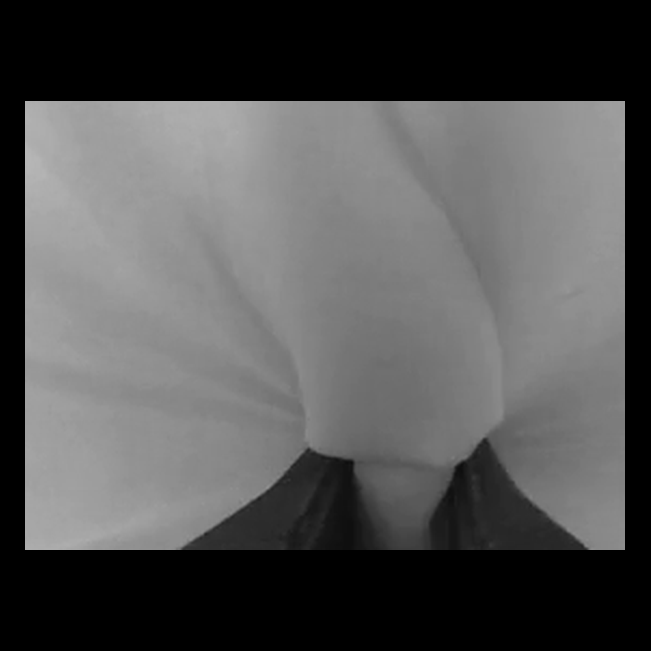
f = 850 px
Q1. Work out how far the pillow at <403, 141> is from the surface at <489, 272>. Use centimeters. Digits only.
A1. 2.4

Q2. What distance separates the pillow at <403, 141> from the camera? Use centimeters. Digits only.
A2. 12.2

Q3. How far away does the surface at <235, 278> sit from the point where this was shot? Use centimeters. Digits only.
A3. 13.8

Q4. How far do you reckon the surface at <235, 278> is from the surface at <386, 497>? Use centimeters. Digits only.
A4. 4.2

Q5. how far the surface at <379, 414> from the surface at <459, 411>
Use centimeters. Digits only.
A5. 1.3

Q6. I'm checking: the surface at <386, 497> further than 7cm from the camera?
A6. yep

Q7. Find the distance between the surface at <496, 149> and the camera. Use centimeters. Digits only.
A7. 12.3

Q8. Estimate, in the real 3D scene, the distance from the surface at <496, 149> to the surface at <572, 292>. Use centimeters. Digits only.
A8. 2.6

